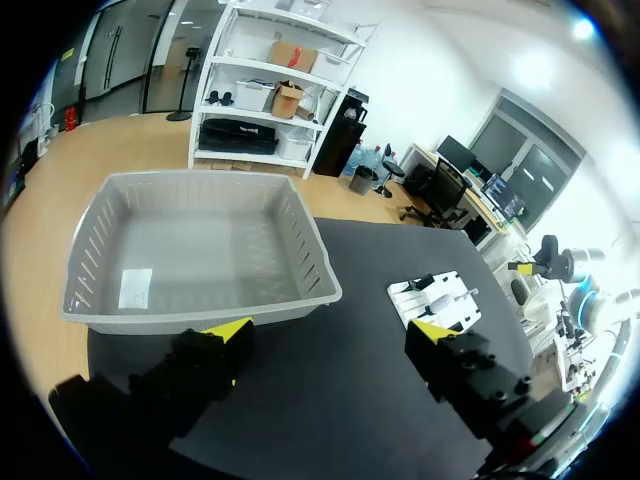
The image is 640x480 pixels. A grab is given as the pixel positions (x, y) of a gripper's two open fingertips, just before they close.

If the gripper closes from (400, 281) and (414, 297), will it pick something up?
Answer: Yes

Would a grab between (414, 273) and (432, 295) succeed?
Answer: Yes

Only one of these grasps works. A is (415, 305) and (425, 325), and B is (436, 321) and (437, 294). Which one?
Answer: B

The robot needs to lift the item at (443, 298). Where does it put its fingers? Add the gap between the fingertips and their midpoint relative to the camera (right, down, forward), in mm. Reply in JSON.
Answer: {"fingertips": [[429, 298], [440, 317]], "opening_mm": 44, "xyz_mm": [198, 118, 348]}

